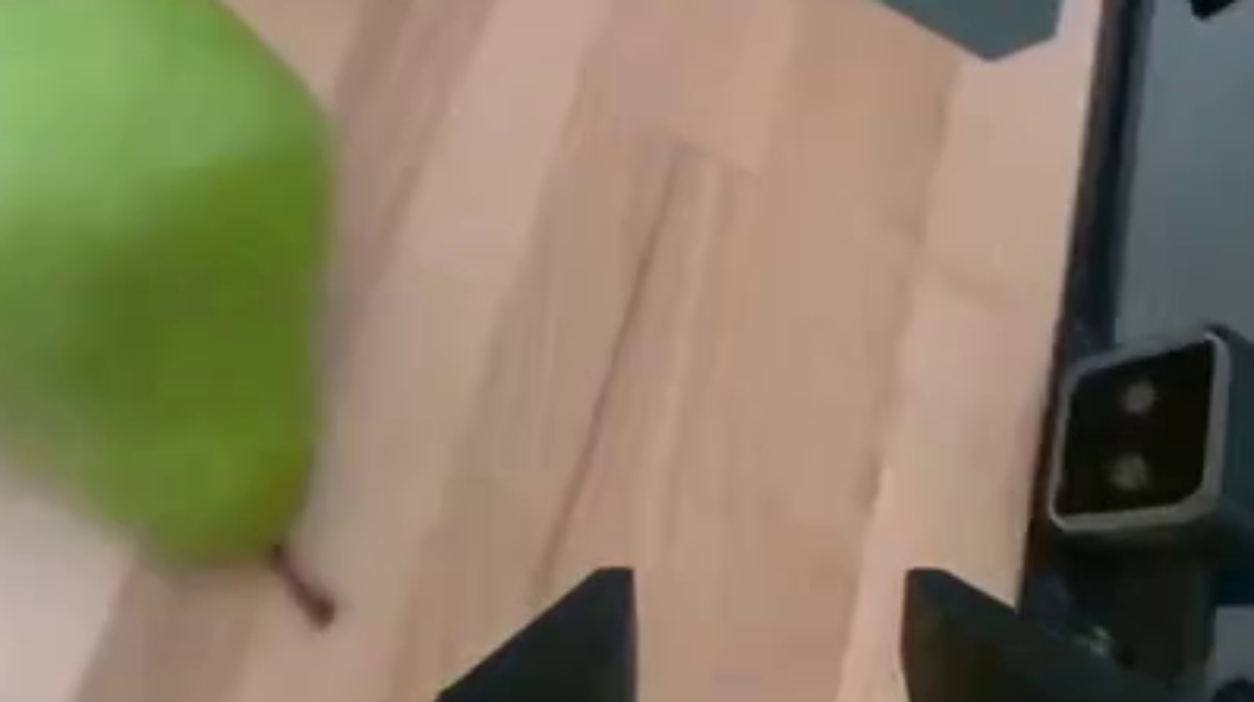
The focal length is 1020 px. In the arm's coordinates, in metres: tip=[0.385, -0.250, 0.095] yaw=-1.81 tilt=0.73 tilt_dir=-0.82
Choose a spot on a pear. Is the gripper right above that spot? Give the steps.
Pear: at (51, 237)
Spot straight below the gripper: (496, 653)
Error right in the picture ≈ -0.075 m
Error up in the picture ≈ 0.046 m
Picture right, in the arm's axes = (cos(yaw), sin(yaw)) = (cos(-1.81), sin(-1.81)) = (-0.237, -0.972)
Picture up, in the arm's axes = (-sin(yaw), cos(yaw)) = (0.972, -0.237)
Move = error right × picture right + error up × picture up = -0.075 × (-0.237, -0.972) + 0.046 × (0.972, -0.237) = (0.062, 0.062) m
Goal = tip + move = (0.385, -0.250) + (0.062, 0.062) = (0.447, -0.188) m
Length of the move = √(0.062² + 0.062²) = 0.088 m
Lined up (within 0.02 m)? 0.088 ≥ 0.02, so no
